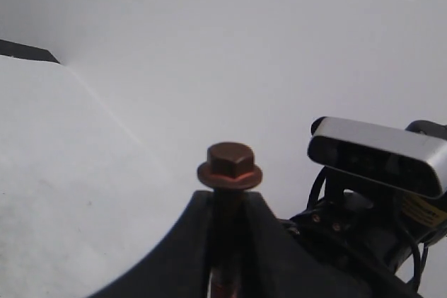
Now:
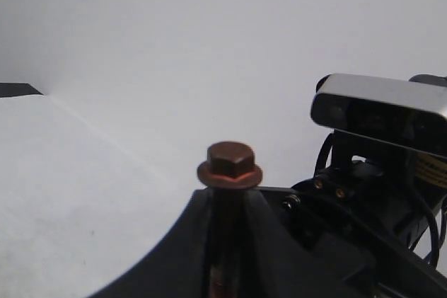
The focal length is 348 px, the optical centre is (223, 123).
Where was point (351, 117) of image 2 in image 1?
moved
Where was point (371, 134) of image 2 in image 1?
moved
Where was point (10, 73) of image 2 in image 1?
[32, 37]
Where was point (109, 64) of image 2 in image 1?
[131, 47]
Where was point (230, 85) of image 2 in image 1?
[243, 88]
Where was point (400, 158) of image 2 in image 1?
moved
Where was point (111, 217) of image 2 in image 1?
[108, 193]
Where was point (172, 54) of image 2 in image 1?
[193, 48]
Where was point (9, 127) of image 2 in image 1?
[25, 88]
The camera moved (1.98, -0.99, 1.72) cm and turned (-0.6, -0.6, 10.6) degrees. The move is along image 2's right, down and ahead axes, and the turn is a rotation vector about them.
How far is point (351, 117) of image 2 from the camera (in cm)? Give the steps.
In image 1: it moved, so can't triangulate
Estimated depth ≈ 18.7 cm
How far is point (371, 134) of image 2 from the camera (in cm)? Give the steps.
In image 1: it moved, so can't triangulate
Estimated depth ≈ 18.4 cm
